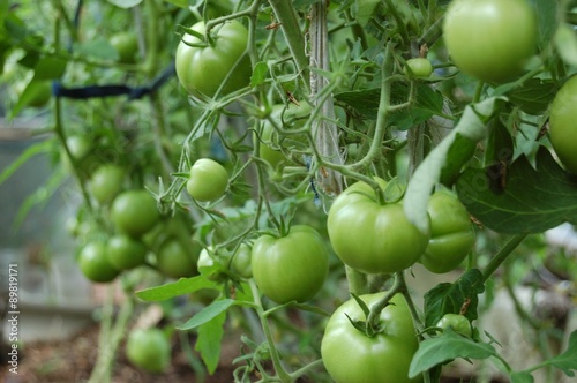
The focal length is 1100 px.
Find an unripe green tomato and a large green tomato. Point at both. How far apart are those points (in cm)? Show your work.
Unripe green tomato: pixel (447, 233), depth ~ 82.2 cm
Large green tomato: pixel (373, 232), depth ~ 76.2 cm
Difference in the image plane ~ 6.0 cm
Depth difference = 82.2 - 76.2 = 6.0 cm
Distance = sqrt(difference in the image plane**2 + depth difference**2) = sqrt(6.0**2 + 6.0**2) = 8.5 cm
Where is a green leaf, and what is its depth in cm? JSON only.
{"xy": [442, 159], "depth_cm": 70.4}
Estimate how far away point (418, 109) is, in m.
0.872
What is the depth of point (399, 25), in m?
0.874
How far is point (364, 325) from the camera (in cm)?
83.3
